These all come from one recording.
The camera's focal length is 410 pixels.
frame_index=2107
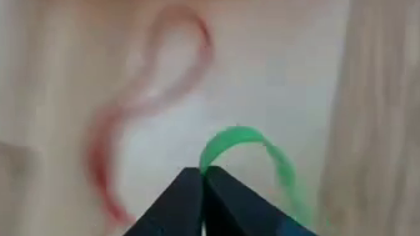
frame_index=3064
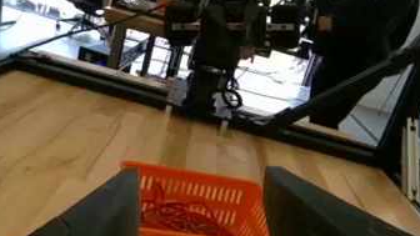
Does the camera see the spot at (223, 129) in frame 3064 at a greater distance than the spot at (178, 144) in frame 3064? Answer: Yep
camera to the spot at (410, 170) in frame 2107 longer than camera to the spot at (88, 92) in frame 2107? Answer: Nope
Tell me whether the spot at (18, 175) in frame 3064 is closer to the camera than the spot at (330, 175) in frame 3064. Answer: Yep
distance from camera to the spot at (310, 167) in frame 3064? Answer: Its depth is about 70.3 centimetres.
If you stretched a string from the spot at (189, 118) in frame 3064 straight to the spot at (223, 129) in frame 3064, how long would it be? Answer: Around 6.8 centimetres, point to point.
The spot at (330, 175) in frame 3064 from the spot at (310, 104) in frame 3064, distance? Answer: About 16.3 centimetres.
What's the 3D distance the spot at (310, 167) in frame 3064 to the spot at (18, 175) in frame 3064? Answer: Roughly 46.9 centimetres.
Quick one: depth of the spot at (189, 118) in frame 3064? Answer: Somewhere near 76.8 centimetres.
